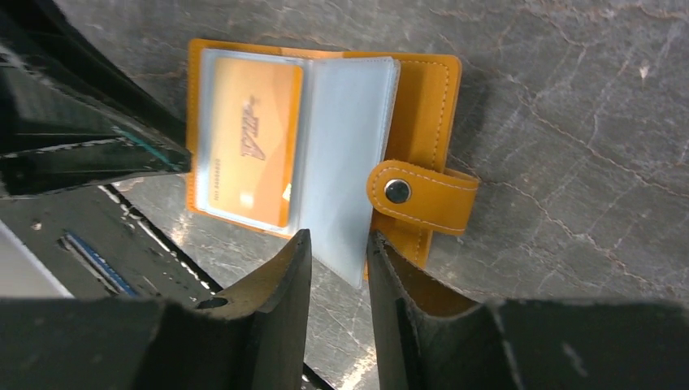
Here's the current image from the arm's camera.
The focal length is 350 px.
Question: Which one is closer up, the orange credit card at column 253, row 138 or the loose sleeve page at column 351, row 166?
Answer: the loose sleeve page

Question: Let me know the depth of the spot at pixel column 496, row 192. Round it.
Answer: Approximately 6 in.

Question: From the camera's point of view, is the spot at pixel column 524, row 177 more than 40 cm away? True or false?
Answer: false

